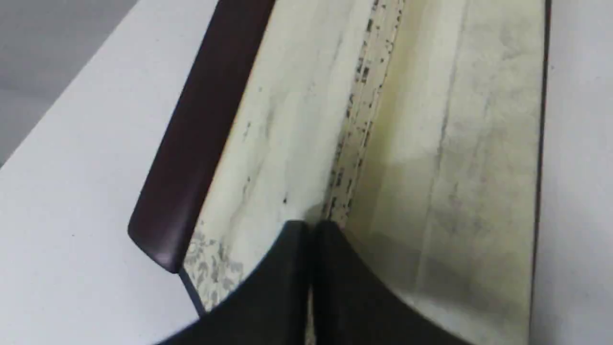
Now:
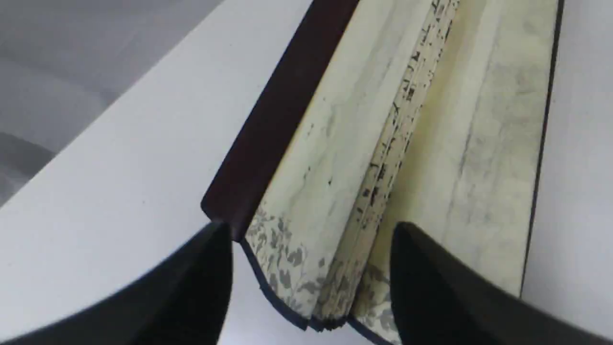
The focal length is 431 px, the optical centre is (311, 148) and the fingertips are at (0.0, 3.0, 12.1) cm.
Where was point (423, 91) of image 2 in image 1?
[381, 68]
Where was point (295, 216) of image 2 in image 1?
[236, 241]
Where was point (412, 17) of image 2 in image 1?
out of view
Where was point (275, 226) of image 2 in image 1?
[215, 253]
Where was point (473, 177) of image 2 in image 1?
[455, 173]
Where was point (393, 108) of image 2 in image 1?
[350, 96]
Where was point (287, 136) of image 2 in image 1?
[220, 138]
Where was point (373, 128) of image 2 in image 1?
[330, 126]
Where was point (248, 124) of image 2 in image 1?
[173, 125]
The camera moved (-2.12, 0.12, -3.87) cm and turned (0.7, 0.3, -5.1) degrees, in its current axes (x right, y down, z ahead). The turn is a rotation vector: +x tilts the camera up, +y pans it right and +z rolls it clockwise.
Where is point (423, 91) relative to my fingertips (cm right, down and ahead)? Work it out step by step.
Match in image 1: (381, 68)
Lens distortion: small
Without the rotation = (381, 68) rotated by (-0.7, -0.3, 5.1) degrees = (385, 80)
Shift in x = 385 - 423 = -38 px
Pixels from centre = 385 - 311 = 74 px
Depth = (focal length * move right - pixels from centre * move ahead) / shift = (431 * (-2.12) - 74 * (-3.87)) / (-38) = (-913.72 - (-286.38)) / (-38) = -627.34 / (-38) = 16.5 cm
Right of the camera = (x - centre x) * depth / focal length = (423 - 311) * 16.5 / 431 = 4.3 cm
Down from the camera = (y - centre y) * depth / focal length = (91 - 148) * 16.5 / 431 = -2.2 cm
From the fingertips = (right, down, depth) - fingertips = (4.3, -2.2, 16.5) - (0.0, 3.0, 12.1) = (4.3, -5.2, 4.4) cm
Between the fingers? no
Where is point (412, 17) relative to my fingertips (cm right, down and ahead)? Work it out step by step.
Match in image 1: out of view, so can't triangulate
Estimated depth ≈ 16.6 cm
Right of the camera = (x - centre x) * depth / focal length = (412 - 311) * 16.6 / 431 = 3.9 cm
Down from the camera = (y - centre y) * depth / focal length = (17 - 148) * 16.6 / 431 = -5.0 cm
From the fingertips = (right, down, depth) - fingertips = (3.9, -5.0, 16.6) - (0.0, 3.0, 12.1) = (3.9, -8.0, 4.5) cm
Between the fingers? no
